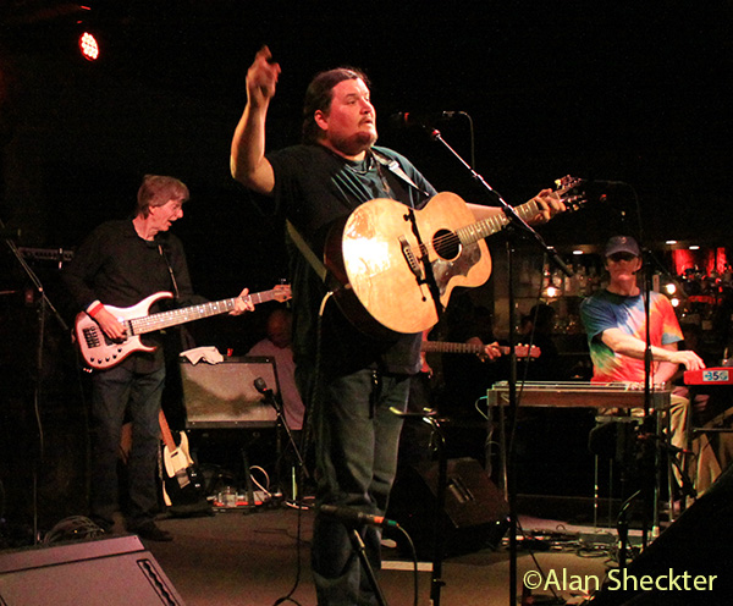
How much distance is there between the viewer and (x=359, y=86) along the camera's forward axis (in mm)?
2969

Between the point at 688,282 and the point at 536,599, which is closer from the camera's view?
the point at 536,599

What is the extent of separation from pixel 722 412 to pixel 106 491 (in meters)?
4.55

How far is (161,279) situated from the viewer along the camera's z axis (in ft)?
18.6

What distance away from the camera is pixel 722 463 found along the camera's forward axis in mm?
6215

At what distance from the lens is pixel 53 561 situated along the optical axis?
230 cm

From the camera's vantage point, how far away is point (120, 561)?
95.4 inches

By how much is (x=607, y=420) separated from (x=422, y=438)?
1.27 metres

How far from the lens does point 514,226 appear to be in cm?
322

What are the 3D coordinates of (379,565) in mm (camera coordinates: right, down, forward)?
(46, 943, 2896)

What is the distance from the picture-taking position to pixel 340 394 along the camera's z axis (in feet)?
8.75

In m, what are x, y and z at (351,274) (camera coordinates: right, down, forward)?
(-0.05, -0.09, 2.62)

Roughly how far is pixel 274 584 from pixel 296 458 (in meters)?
2.88

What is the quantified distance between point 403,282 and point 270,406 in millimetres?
4590

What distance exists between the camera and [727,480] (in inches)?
69.7

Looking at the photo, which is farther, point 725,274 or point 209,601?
point 725,274

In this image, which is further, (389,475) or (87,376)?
(87,376)

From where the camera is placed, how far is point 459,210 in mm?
3170

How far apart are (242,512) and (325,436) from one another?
167 inches

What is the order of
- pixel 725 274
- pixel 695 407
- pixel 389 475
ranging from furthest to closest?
pixel 725 274 > pixel 695 407 > pixel 389 475

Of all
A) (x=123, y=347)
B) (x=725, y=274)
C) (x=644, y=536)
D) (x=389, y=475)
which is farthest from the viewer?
(x=725, y=274)

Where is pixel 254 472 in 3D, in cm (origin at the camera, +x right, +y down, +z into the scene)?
(-114, 173, 823)

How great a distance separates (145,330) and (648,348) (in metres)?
3.17
